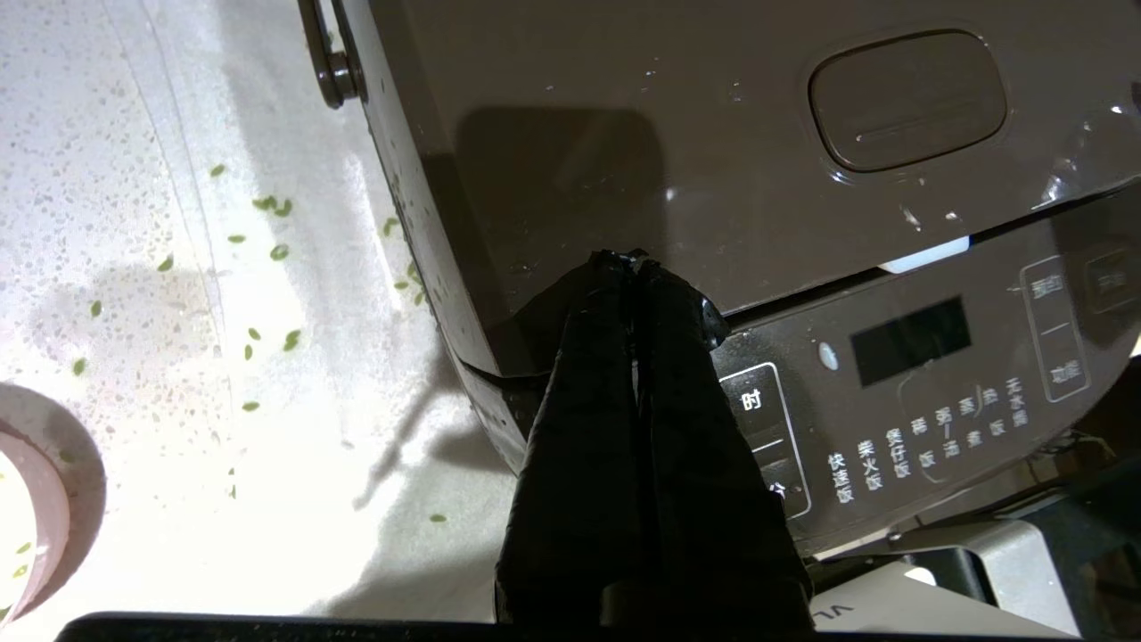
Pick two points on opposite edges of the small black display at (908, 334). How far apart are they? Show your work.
Physical span ~ 1.5 cm
Opposite edges: (902, 316), (920, 365)
Apparent span = sqrt((920 - 902)**2 + (365 - 316)**2) = 52 px
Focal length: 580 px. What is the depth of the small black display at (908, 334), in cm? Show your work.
Distance from the camera = focal length * physical span / apparent span = 580 * 1.5 / 52 = 16.7 cm
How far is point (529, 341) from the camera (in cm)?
13.6
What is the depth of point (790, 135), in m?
0.142
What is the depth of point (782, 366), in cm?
14.6
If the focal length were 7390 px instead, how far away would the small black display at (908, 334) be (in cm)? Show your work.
Distance from the camera = focal length * physical span / apparent span = 7390 * 1.5 / 52 = 213.2 cm
